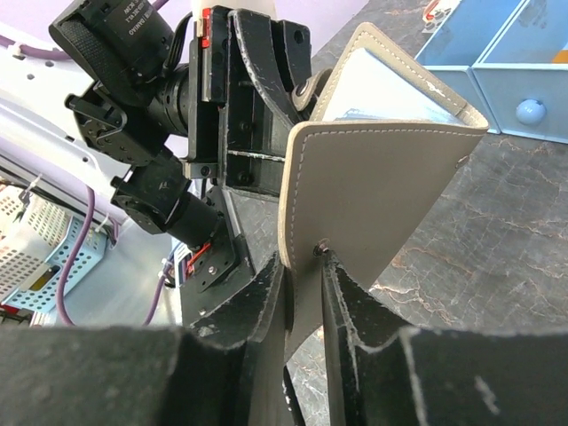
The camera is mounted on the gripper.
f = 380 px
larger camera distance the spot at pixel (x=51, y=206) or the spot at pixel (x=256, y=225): The spot at pixel (x=51, y=206)
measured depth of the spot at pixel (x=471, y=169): 0.323 m
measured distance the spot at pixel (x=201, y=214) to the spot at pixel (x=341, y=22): 0.460 m
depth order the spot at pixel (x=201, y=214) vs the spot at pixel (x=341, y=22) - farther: The spot at pixel (x=341, y=22)
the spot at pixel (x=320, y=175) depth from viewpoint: 0.119 m
